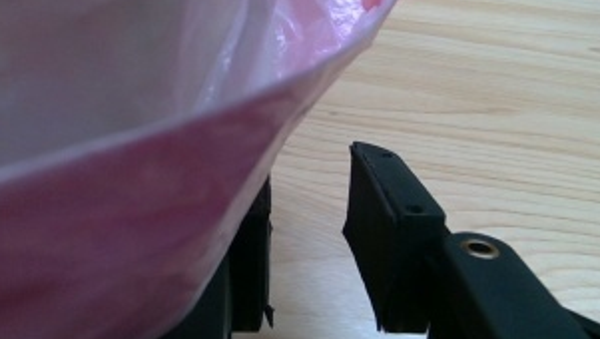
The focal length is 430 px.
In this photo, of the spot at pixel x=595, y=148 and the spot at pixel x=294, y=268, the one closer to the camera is the spot at pixel x=294, y=268.
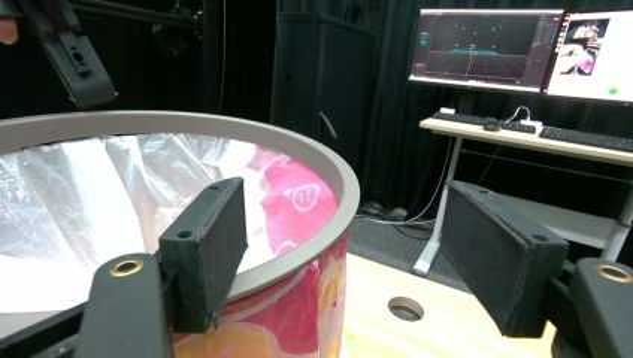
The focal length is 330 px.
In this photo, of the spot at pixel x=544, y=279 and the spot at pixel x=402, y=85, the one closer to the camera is the spot at pixel x=544, y=279.
